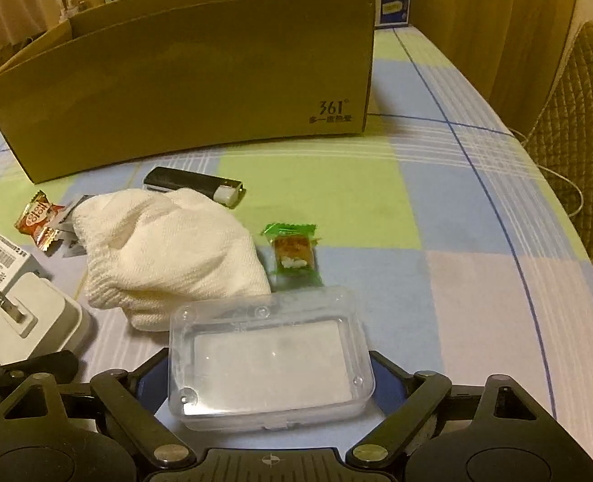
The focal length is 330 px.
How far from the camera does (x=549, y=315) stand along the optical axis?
0.18m

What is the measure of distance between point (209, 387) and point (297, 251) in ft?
0.32

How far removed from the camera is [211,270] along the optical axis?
0.16 meters

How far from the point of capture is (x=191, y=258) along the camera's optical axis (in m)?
0.16

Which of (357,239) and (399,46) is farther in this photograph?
(399,46)

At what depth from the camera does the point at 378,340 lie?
0.17 m

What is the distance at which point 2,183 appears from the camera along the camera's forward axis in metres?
0.28

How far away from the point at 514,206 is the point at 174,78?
0.952 ft

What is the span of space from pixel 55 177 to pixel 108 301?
21.8 centimetres

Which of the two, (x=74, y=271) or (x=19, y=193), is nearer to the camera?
(x=74, y=271)

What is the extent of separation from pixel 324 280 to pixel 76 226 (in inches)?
5.81

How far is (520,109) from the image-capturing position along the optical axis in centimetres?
75.6

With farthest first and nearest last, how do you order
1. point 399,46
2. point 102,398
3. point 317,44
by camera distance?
point 399,46 → point 317,44 → point 102,398

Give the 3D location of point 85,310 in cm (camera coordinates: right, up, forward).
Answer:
(-12.2, -3.8, 16.6)

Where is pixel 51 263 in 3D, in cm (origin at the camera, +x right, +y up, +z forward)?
(-18.4, -1.2, 20.7)

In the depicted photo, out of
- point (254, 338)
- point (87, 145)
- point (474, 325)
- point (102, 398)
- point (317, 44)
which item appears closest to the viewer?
point (102, 398)

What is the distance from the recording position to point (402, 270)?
0.20 metres

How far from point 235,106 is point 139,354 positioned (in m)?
0.20

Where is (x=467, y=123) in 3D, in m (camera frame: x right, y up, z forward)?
(0.190, 0.133, 0.326)

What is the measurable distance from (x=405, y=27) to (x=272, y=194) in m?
0.57

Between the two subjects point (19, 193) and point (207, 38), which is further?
point (19, 193)

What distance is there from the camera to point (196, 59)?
0.22 m

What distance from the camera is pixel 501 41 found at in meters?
0.61
